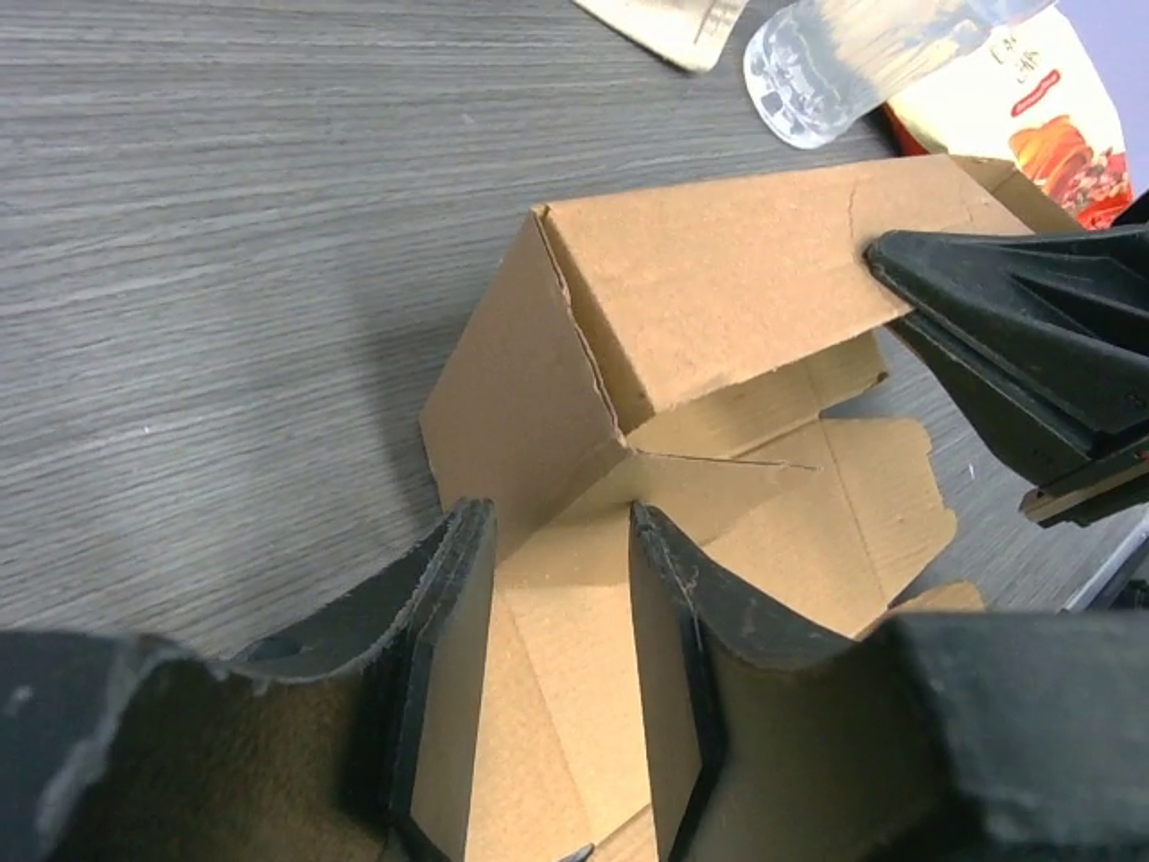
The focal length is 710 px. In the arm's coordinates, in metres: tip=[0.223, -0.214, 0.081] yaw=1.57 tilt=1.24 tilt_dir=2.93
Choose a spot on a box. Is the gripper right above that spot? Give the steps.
Box: at (656, 351)
Spot straight below the gripper: (537, 528)
Error right in the image ≈ 0.007 m
Error up in the image ≈ 0.032 m
Image right, in the arm's axes = (cos(yaw), sin(yaw)) = (cos(1.57), sin(1.57)) = (0.001, 1.000)
Image up, in the arm's axes = (-sin(yaw), cos(yaw)) = (-1.000, 0.001)
Move = error right × image right + error up × image up = 0.007 × (0.001, 1.000) + 0.032 × (-1.000, 0.001) = (-0.032, 0.007) m
New position = tip + move = (0.223, -0.214) + (-0.032, 0.007) = (0.191, -0.207) m
Distance to move = √((-0.032)² + 0.007²) = 0.033 m
Lined up (within 0.02 m)? 0.033 ≥ 0.02, so no
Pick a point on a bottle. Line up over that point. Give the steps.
Bottle: at (823, 61)
Spot straight below the gripper: (537, 528)
Error right in the image ≈ 0.145 m
Error up in the image ≈ 0.220 m
Image right, in the arm's axes = (cos(yaw), sin(yaw)) = (cos(1.57), sin(1.57)) = (0.001, 1.000)
Image up, in the arm's axes = (-sin(yaw), cos(yaw)) = (-1.000, 0.001)
Move = error right × image right + error up × image up = 0.145 × (0.001, 1.000) + 0.220 × (-1.000, 0.001) = (-0.220, 0.145) m
New position = tip + move = (0.223, -0.214) + (-0.220, 0.145) = (0.003, -0.069) m
Distance to move = √((-0.220)² + 0.145²) = 0.263 m
Already lined up (within 0.02 m)? 0.263 ≥ 0.02, so no
